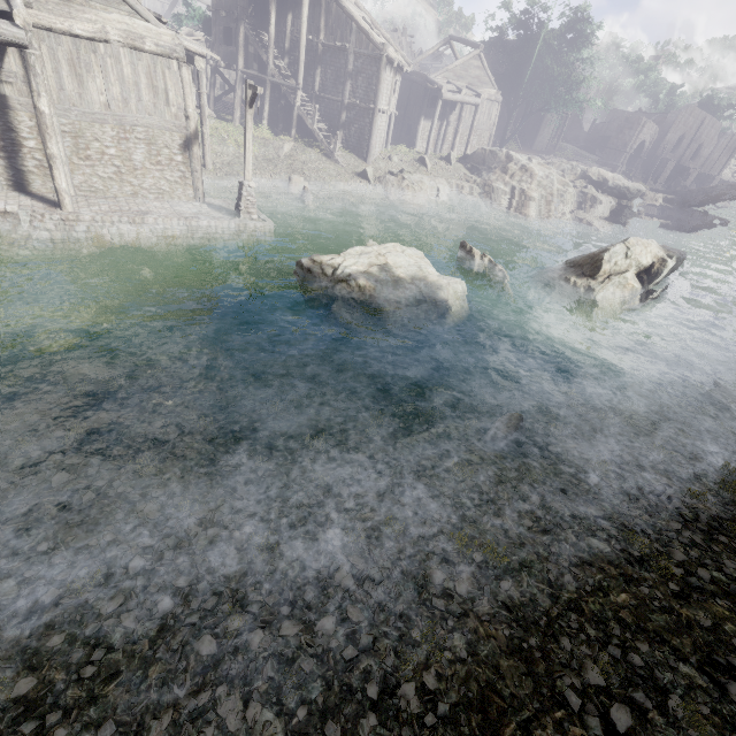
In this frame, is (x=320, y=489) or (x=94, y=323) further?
(x=94, y=323)

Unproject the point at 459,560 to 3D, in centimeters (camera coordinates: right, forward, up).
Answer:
(143, 577, -302)

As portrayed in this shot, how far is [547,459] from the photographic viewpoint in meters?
8.17

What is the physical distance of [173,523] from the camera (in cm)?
595

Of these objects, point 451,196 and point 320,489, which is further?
point 451,196

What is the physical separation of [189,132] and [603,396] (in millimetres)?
18962

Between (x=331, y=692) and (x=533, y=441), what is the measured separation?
661 centimetres

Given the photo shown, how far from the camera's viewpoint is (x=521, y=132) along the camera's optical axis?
4800cm

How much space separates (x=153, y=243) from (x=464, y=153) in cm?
3106

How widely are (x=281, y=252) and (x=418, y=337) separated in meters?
7.97

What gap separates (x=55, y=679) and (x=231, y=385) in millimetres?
5918

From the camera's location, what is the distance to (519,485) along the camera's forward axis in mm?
7383

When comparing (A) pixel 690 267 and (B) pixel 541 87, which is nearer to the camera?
(A) pixel 690 267

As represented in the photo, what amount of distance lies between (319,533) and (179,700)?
8.37ft

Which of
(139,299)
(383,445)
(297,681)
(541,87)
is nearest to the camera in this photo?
(297,681)

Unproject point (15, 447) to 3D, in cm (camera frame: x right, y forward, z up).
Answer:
(-652, 681, -148)

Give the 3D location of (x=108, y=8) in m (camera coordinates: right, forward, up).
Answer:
(-8.90, 12.62, 12.33)

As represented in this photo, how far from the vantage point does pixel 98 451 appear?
7.02m

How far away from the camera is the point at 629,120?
46.8 m

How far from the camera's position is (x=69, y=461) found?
6715 millimetres

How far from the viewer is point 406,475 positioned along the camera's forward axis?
736 centimetres

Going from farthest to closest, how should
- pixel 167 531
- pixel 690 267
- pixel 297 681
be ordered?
pixel 690 267 → pixel 167 531 → pixel 297 681

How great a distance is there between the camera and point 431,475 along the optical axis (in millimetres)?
7422
